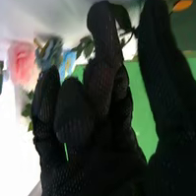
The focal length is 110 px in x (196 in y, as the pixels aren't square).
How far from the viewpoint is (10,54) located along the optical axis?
14.1 cm

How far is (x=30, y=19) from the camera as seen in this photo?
10.8 centimetres

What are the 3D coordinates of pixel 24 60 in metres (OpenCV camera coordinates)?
(-0.102, -0.029, 0.154)

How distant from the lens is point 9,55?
141 millimetres

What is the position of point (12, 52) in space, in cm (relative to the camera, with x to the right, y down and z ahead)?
(-11.0, -3.3, 14.2)

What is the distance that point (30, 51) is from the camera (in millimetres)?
158

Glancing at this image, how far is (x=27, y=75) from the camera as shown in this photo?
16.2 cm

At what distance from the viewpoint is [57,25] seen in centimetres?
11.8

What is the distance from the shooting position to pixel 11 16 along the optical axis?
10.3 centimetres

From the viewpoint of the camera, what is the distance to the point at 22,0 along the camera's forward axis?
0.287 feet

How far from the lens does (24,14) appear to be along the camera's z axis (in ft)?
0.333
